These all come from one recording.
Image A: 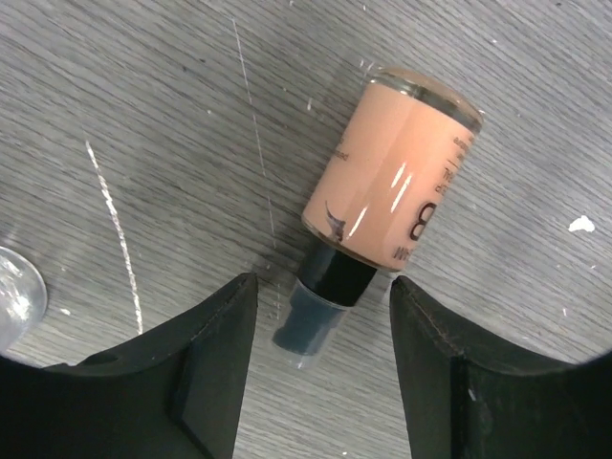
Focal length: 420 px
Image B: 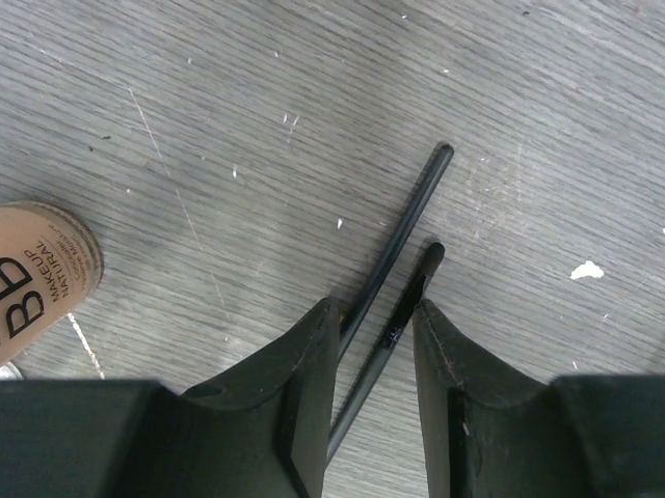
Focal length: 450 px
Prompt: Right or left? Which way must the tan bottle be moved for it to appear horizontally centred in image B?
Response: right

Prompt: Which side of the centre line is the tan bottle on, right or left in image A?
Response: right

